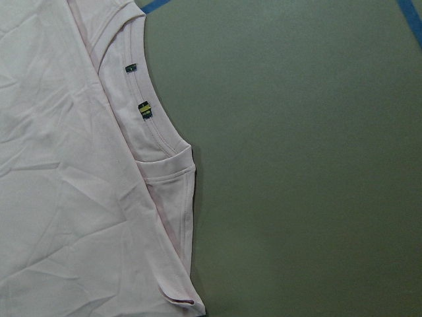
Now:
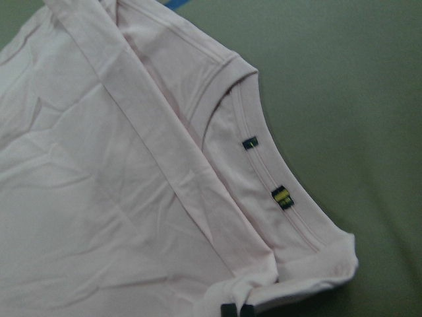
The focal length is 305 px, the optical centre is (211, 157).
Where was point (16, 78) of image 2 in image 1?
out of view
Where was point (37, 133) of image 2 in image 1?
out of view
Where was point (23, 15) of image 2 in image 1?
out of view
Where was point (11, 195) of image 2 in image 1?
out of view
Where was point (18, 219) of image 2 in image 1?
out of view
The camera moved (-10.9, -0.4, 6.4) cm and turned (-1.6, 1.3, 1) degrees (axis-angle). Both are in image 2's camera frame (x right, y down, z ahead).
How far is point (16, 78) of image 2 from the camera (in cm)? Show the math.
In image 1: out of view, so can't triangulate
Estimated depth: about 31.1 cm
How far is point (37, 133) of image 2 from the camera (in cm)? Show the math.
In image 1: out of view, so can't triangulate
Estimated depth: about 30.2 cm
